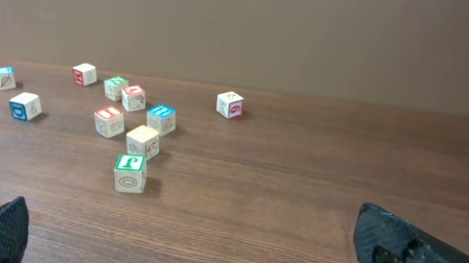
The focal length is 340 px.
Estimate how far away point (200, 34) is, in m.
0.612
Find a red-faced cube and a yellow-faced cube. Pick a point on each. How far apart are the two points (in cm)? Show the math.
Red-faced cube: pixel (229, 100), depth ~ 51.7 cm
Yellow-faced cube: pixel (143, 137), depth ~ 41.5 cm
Difference across the image ~ 12.3 cm
Depth difference = 51.7 - 41.5 = 10.2 cm
Straight-line distance = sqrt(difference across the image**2 + depth difference**2) = sqrt(12.3**2 + 10.2**2) = 16.0 cm
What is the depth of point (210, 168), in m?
0.410
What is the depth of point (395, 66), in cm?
55.4
